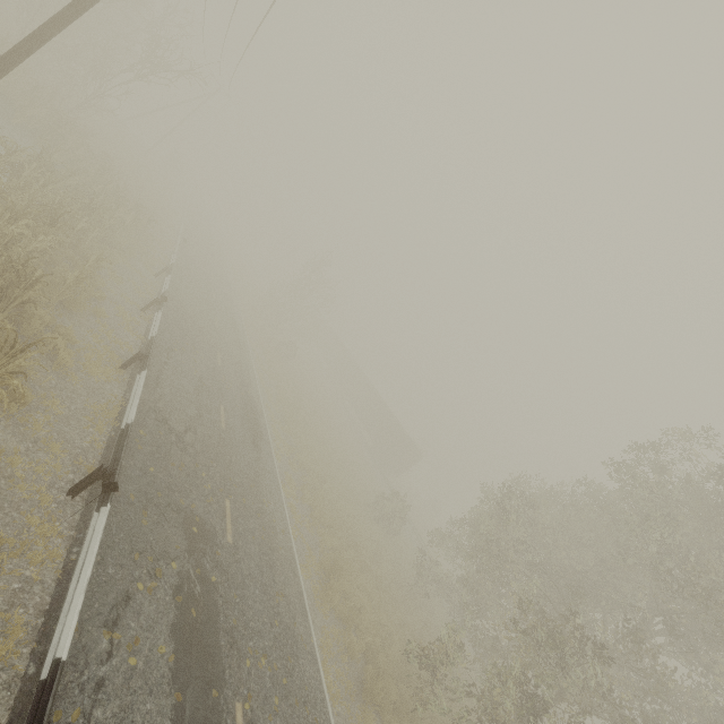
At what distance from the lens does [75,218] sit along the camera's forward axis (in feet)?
41.9

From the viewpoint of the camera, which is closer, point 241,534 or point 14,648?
point 14,648

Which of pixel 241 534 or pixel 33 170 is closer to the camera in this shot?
pixel 241 534

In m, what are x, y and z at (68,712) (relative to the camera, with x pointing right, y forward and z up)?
(-3.92, 4.83, -4.67)

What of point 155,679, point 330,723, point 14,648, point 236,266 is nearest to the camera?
point 14,648

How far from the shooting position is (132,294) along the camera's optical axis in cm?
1540

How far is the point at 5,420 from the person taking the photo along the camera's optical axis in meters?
6.88

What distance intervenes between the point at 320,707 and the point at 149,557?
19.3 ft

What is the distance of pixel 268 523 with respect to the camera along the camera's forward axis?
40.9 feet

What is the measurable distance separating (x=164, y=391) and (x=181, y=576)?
6271mm

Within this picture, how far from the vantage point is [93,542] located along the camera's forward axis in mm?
5918

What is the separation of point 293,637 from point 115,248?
1730cm

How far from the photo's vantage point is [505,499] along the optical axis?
1680 cm

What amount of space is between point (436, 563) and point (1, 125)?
30.3 meters

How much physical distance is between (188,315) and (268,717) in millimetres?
16891

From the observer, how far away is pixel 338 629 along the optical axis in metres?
12.4

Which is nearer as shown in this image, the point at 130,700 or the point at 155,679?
the point at 130,700

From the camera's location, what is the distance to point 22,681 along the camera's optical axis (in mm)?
4727

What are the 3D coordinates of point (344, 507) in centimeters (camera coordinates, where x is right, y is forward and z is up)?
(-102, 2100, -843)

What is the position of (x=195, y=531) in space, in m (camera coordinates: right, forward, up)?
(-4.14, 8.98, -4.20)

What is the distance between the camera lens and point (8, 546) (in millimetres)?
5609

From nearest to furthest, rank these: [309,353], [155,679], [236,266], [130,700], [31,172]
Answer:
[130,700], [155,679], [31,172], [236,266], [309,353]
